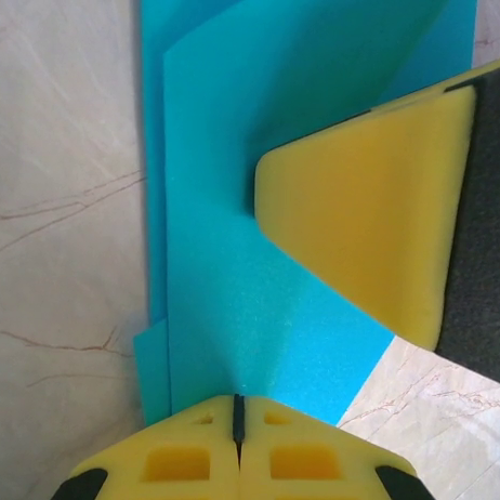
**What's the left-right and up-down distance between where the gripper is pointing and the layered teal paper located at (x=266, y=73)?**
0.5cm right; 6.9cm up.

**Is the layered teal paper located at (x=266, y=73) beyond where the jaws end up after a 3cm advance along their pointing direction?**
No.

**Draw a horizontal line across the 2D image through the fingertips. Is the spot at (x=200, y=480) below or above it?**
Below.

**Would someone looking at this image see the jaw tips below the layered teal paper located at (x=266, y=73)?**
Yes.

